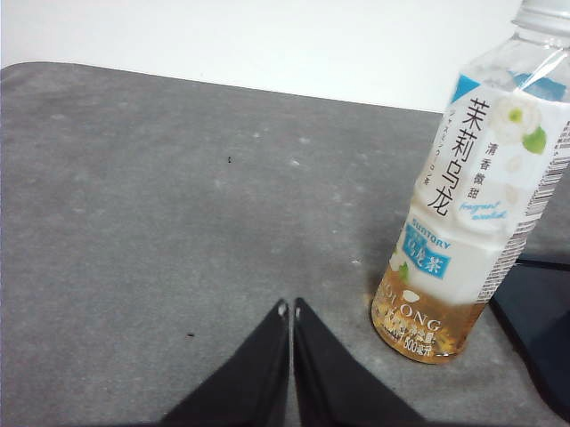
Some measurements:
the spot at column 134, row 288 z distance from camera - 280mm
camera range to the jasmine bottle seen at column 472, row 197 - 191mm
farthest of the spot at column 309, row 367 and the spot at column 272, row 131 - the spot at column 272, row 131
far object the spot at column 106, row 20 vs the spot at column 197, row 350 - the spot at column 106, row 20
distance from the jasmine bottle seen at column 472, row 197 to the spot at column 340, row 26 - 546mm
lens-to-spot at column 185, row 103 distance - 595mm
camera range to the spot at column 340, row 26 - 651mm
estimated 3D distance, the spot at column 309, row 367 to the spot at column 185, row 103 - 569mm
